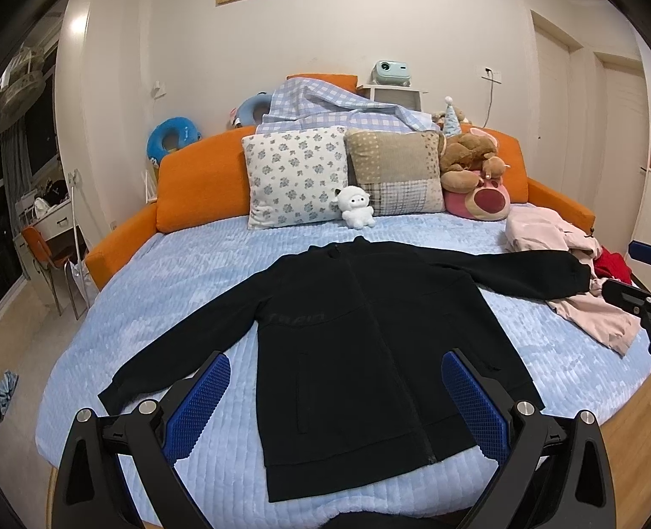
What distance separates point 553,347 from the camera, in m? 0.384 m
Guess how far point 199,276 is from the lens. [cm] 74.5 cm
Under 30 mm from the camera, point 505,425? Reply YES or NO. NO
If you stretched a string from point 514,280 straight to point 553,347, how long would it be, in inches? 8.4 in
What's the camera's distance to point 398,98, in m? 1.104 m
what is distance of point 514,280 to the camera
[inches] 21.6 in
